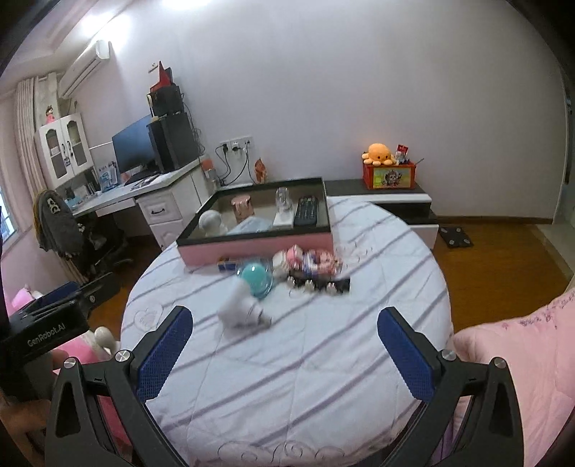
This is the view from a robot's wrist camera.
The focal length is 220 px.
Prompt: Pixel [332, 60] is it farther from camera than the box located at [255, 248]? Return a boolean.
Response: True

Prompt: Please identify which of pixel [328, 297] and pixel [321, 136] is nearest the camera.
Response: Pixel [328, 297]

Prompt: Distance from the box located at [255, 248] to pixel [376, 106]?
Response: 53.8 inches

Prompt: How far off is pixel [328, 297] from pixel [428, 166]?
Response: 61.6 inches

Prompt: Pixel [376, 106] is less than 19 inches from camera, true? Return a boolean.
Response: False

